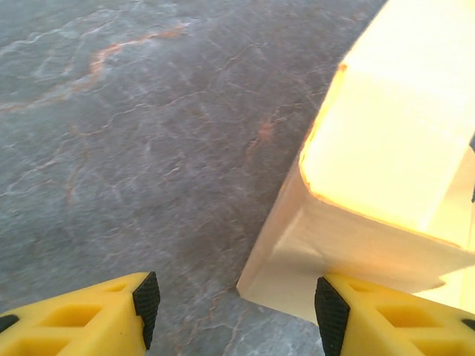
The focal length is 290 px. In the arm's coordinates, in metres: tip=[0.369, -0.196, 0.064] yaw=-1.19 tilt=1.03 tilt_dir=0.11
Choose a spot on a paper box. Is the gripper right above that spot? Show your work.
Paper box: pixel (371, 163)
Going straight down, the gripper lands at: (193, 304)
Offset right in the image ≈ 0.014 m
Offset up in the image ≈ 0.021 m
Image right, in the arm's axes = (cos(yaw), sin(yaw)) = (cos(-1.19), sin(-1.19)) = (0.372, -0.928)
Image up, in the arm's axes = (-sin(yaw), cos(yaw)) = (0.928, 0.372)
Move = offset right × image right + offset up × image up = 0.014 × (0.372, -0.928) + 0.021 × (0.928, 0.372) = (0.025, -0.005) m
New position = tip + move = (0.369, -0.196) + (0.025, -0.005) = (0.394, -0.201) m
Distance to move = √(0.025² + (-0.005)²) = 0.025 m
Lined up (within 0.02 m)? 0.025 ≥ 0.02, so no
